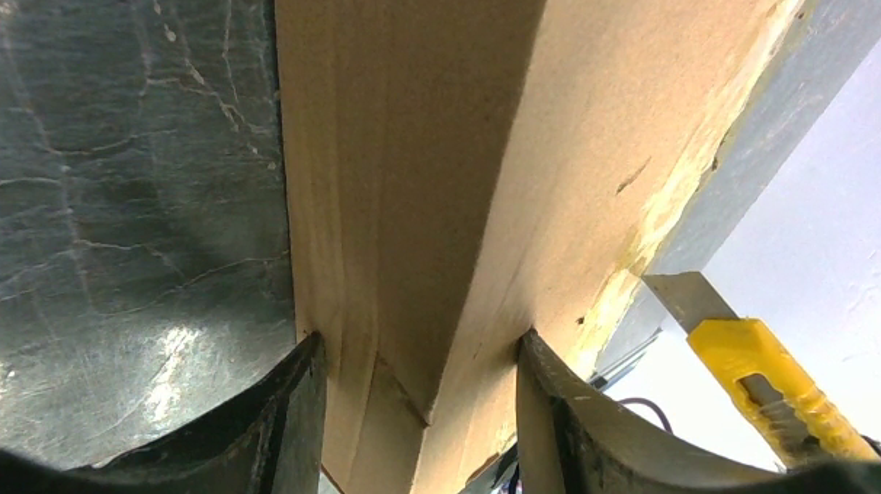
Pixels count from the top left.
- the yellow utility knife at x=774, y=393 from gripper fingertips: 9.5cm
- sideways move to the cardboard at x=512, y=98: right: 1.2cm
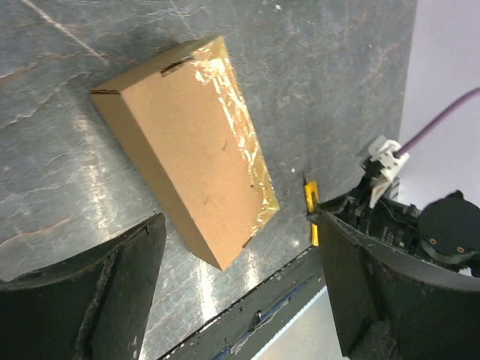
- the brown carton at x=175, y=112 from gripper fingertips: 9.7cm
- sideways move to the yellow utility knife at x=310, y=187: right: 10.6cm
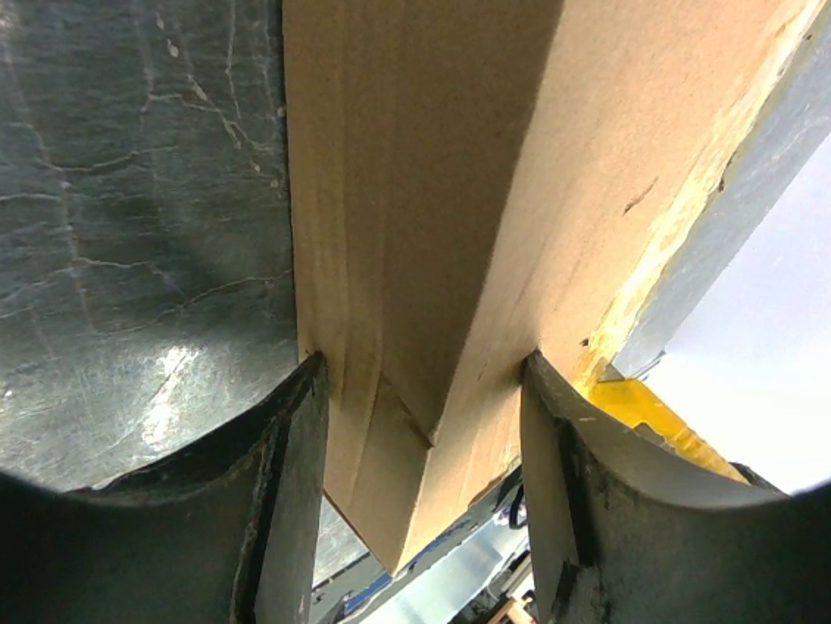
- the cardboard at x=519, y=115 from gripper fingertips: 9.4cm
